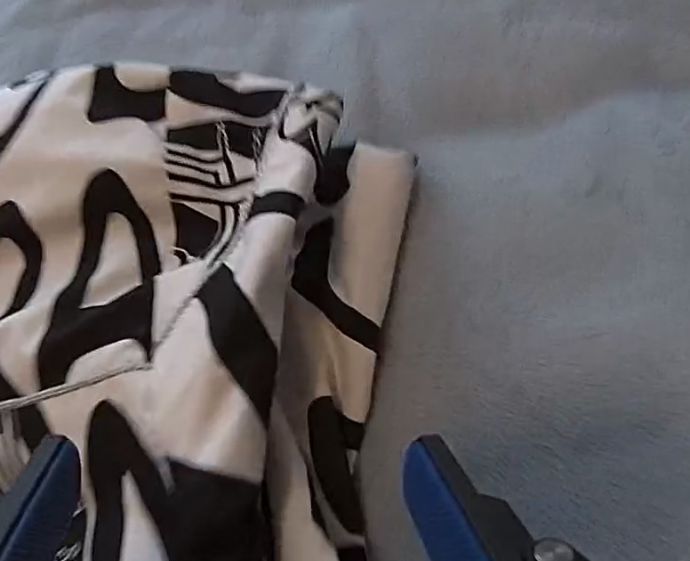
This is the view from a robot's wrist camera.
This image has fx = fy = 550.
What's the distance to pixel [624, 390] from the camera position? about 16.3 centimetres
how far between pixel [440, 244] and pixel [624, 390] about 8.5 centimetres
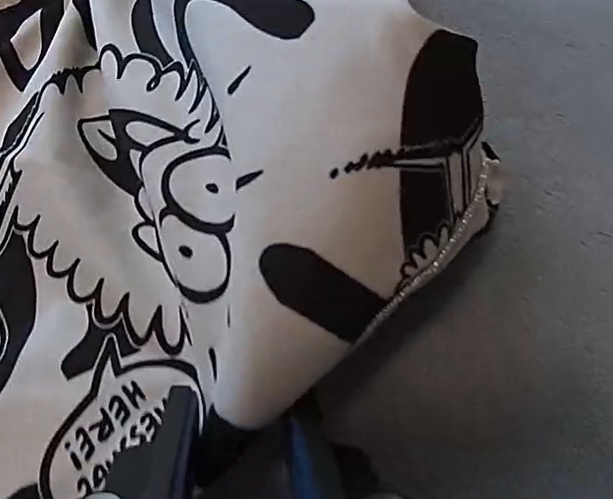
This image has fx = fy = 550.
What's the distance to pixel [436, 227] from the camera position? about 10.1 centimetres
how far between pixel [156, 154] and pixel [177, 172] about 1.1 centimetres
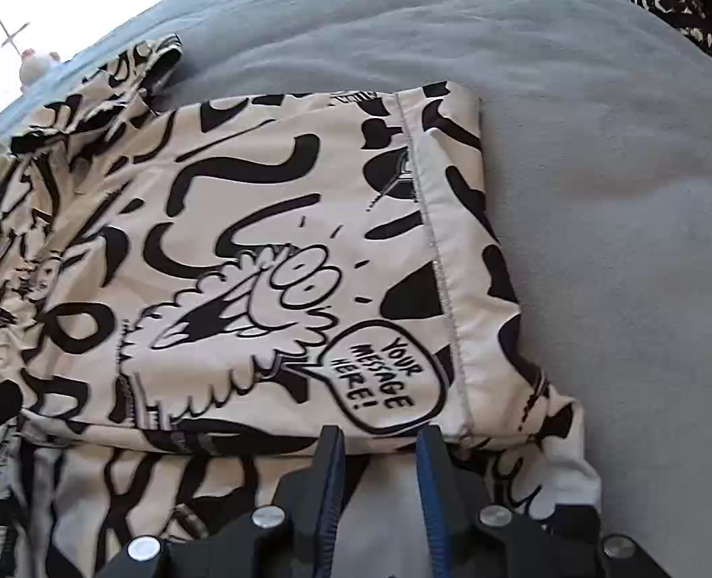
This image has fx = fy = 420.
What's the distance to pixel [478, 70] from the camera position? about 28.2 centimetres
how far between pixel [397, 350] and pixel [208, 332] about 9.5 centimetres
